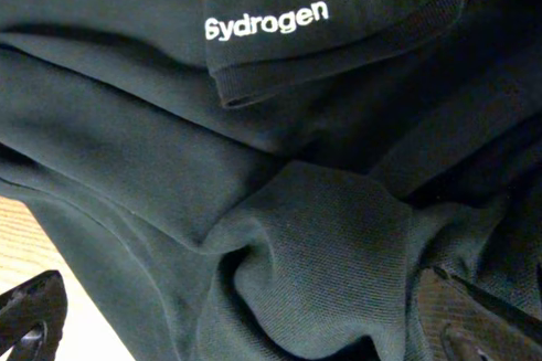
Question: Quick one: lateral offset from the jaws to the black fabric at (247, 223)?
Answer: right by 0.3 centimetres

Question: how much further does the gripper need to advance to be level with the black fabric at (247, 223)
Answer: 4.0 centimetres

